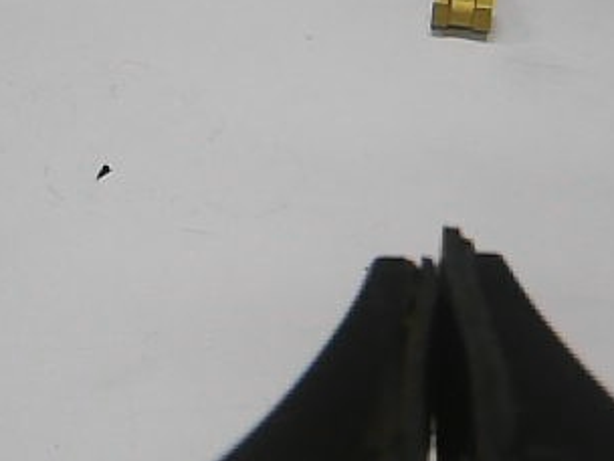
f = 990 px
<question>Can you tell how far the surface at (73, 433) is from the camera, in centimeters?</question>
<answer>around 38.4 cm</answer>
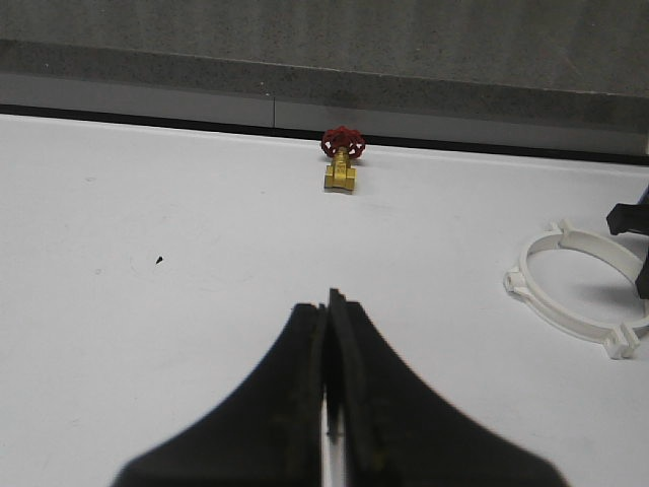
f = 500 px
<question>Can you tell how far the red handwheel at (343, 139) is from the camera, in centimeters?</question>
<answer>around 57.3 cm</answer>
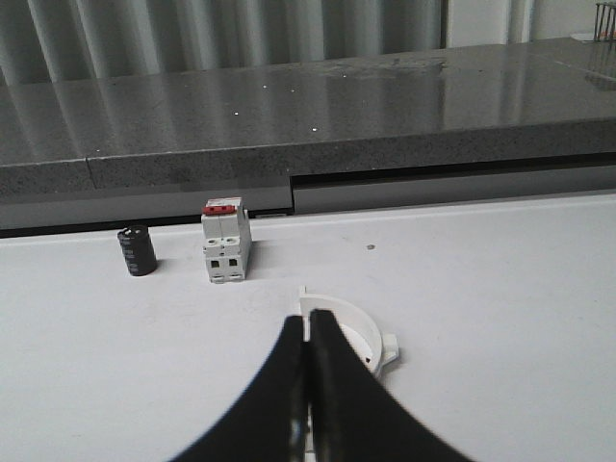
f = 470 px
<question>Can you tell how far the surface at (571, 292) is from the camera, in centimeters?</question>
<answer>around 41.9 cm</answer>
